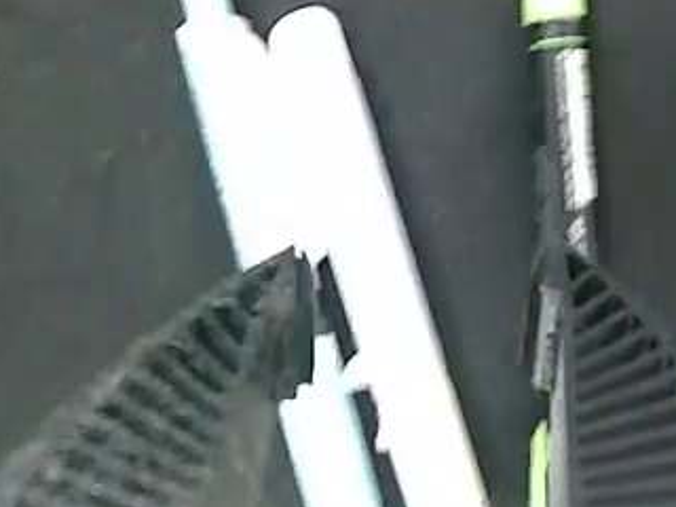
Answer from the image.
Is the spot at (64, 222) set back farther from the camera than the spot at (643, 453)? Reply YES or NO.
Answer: YES
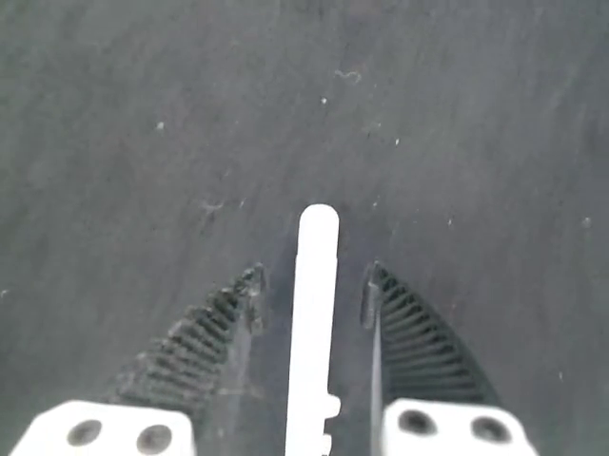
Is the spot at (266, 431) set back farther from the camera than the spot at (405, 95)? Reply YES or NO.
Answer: YES
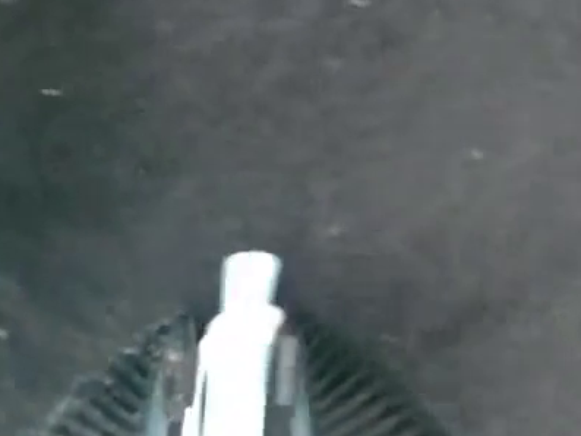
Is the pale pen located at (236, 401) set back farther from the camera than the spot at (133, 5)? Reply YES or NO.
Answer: YES
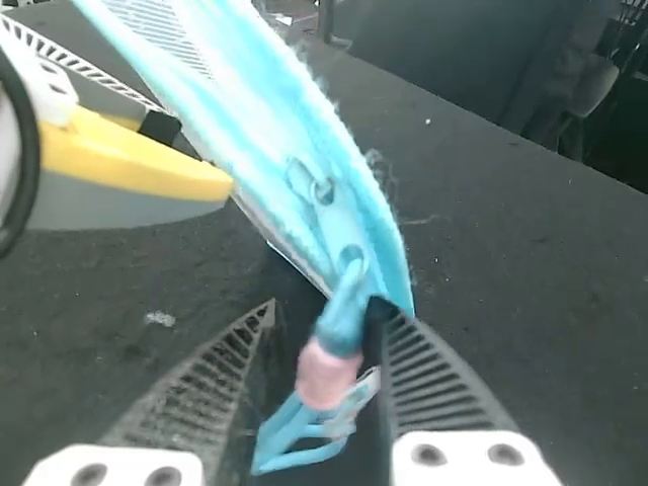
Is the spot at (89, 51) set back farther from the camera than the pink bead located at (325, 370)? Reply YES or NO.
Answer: YES
